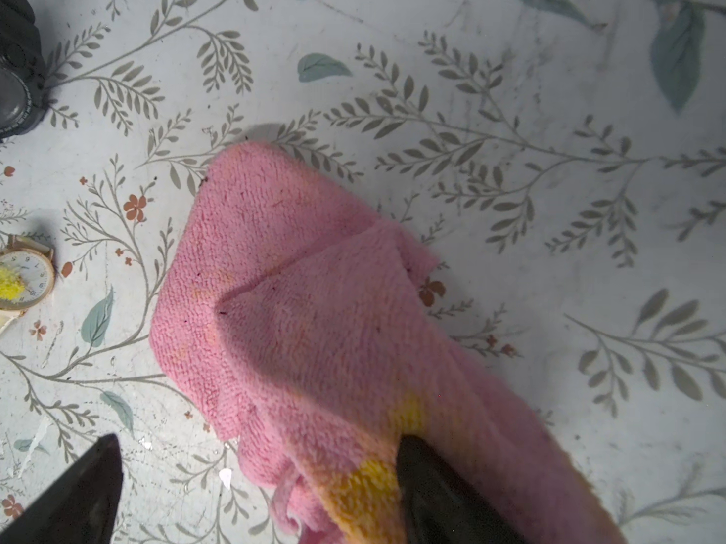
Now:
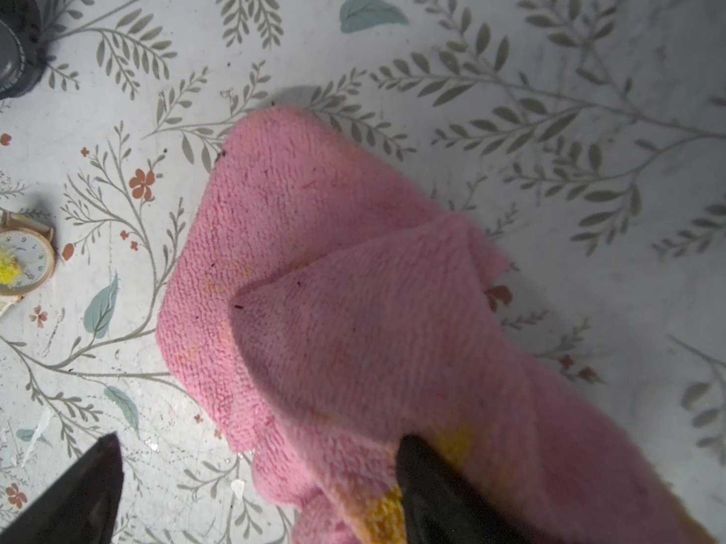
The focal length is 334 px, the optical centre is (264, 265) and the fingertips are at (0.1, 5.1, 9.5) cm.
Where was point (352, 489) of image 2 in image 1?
[319, 460]
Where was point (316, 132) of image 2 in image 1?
[282, 160]
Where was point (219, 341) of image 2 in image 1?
[205, 341]
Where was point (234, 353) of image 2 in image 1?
[219, 350]
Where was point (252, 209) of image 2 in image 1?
[231, 225]
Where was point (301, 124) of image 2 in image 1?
[269, 155]
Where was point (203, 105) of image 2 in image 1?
[188, 140]
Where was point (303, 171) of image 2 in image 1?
[273, 193]
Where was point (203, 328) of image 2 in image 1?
[191, 331]
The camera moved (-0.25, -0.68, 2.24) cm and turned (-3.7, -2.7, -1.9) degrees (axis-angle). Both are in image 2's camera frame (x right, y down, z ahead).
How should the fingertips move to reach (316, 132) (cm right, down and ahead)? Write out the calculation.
In image 1: (282, 160)
Lens distortion: small
Without the rotation = (282, 160) rotated by (3.7, 2.7, 1.9) degrees = (302, 136)
Parallax in x = 302 - 316 = -14 px
Pixels from centre = 302 - 264 = 38 px
Depth = (focal length * move right - pixels from centre * move ahead) / parallax = (334 * (-0.25) - 38 * 2.24) / (-14) = (-83.5 - 85.12) / (-14) = -168.62 / (-14) = 12.0 cm
Right of the camera ≈ 1.9 cm
Down from the camera ≈ -4.5 cm
From the fingertips = (right, down, depth) - fingertips = (1.9, -4.5, 12.0) - (0.1, 5.1, 9.5) = (1.8, -9.6, 2.5) cm
Between the fingers? no
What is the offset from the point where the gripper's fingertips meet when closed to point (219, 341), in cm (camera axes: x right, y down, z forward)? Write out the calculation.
In image 1: (205, 341)
Lens distortion: small
Without the rotation = (205, 341) rotated by (3.7, 2.7, 1.9) degrees = (220, 316)
Parallax in y = 316 - 341 = -25 px
Pixels from centre = 316 - 265 = 51 px
Depth = (focal length * move down - pixels from centre * move ahead) / parallax = (334 * (-0.68) - 51 * 2.24) / (-25) = (-227.12 - 114.24) / (-25) = -341.36 / (-25) = 13.7 cm
Right of the camera ≈ -1.8 cm
Down from the camera ≈ 2.9 cm
From the fingertips = (right, down, depth) - fingertips = (-1.8, 2.9, 13.7) - (0.1, 5.1, 9.5) = (-1.9, -2.2, 4.2) cm
Between the fingers? no
